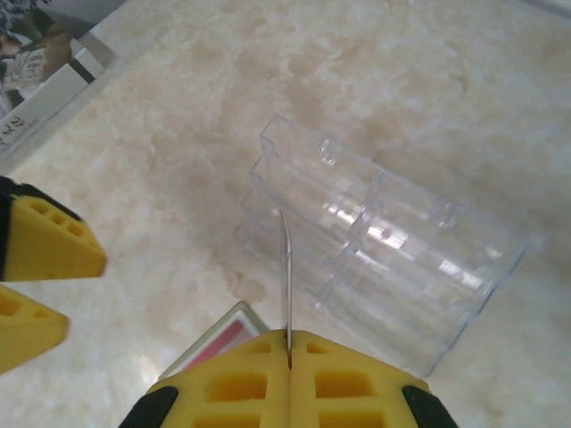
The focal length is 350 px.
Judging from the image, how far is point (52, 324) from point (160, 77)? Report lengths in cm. Roughly 40.7 cm in a straight line.
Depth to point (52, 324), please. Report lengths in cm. Approximately 16.1 cm.
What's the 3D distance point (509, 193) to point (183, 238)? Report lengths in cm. Best guess: 32.1 cm.
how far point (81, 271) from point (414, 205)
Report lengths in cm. Roughly 27.8 cm in a straight line.
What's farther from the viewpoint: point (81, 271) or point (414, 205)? That's point (414, 205).
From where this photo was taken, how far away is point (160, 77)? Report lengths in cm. Approximately 48.1 cm.
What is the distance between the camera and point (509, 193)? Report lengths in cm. Roughly 31.4 cm from the viewpoint.
